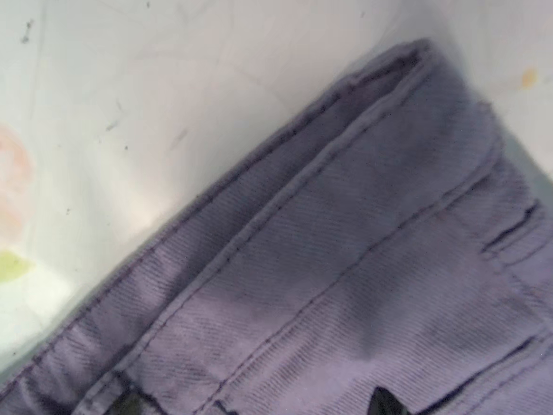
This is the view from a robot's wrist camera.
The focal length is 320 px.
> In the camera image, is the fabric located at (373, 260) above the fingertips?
yes
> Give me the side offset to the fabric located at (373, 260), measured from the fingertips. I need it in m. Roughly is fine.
0.04 meters right
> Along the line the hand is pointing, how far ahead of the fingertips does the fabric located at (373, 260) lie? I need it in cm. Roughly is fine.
approx. 2 centimeters
